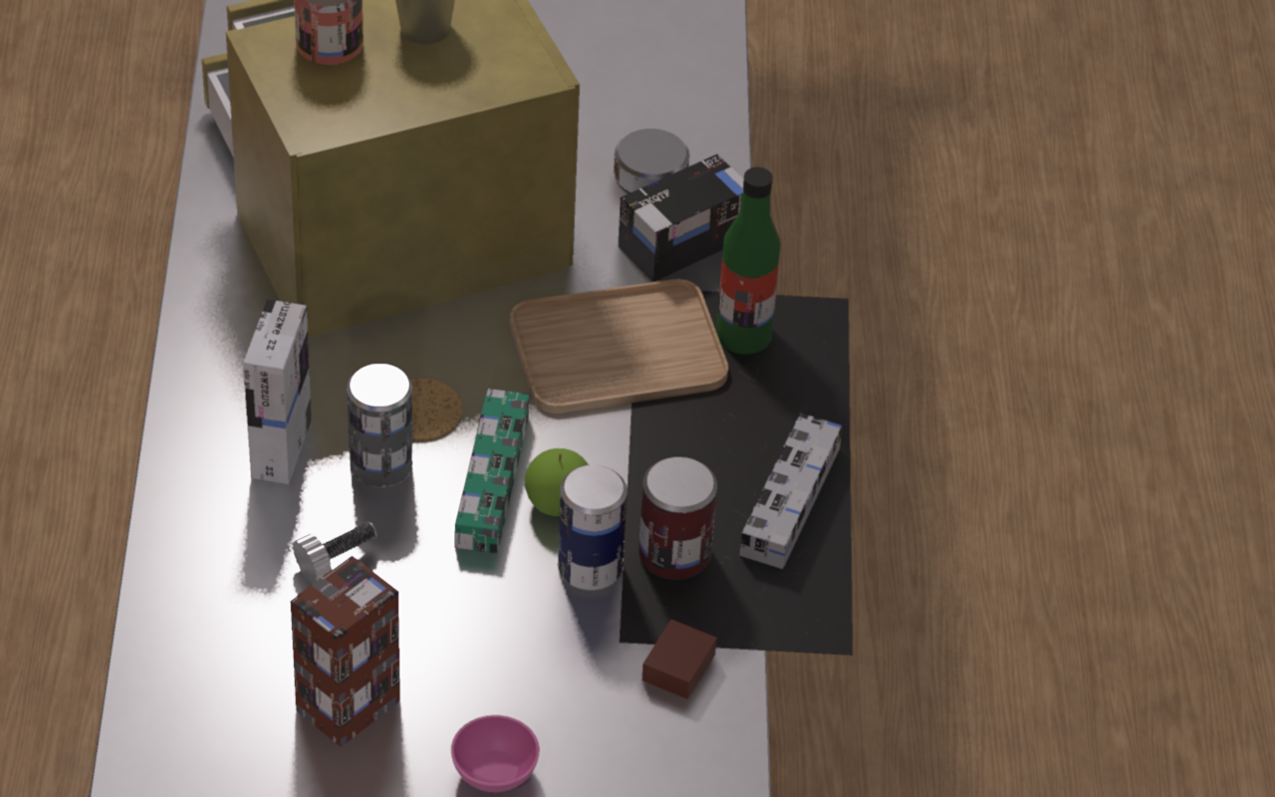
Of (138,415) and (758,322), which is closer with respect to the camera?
(758,322)

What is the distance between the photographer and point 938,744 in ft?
13.450

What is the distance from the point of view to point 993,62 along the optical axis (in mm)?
5002

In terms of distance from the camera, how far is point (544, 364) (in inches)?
139.94

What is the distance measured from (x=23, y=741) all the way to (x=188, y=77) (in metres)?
1.240

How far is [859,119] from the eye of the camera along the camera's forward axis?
4900mm

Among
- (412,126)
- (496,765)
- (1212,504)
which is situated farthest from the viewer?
(1212,504)

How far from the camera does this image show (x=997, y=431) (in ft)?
14.671

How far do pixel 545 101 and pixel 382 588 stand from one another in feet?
2.030

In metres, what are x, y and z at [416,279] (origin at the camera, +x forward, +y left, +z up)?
(3.577, 0.237, 0.128)

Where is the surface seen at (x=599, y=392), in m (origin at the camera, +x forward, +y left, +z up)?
(3.529, 0.041, 0.007)

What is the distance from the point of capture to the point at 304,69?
3476mm

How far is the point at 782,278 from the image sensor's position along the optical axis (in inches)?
183.45

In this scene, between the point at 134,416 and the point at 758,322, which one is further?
the point at 134,416

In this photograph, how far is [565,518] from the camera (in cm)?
328.1

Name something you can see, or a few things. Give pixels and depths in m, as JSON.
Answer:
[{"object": "can", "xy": [380, 425], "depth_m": 3.355}]

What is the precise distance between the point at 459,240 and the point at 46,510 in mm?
990

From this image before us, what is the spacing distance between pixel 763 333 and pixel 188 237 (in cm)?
64.8
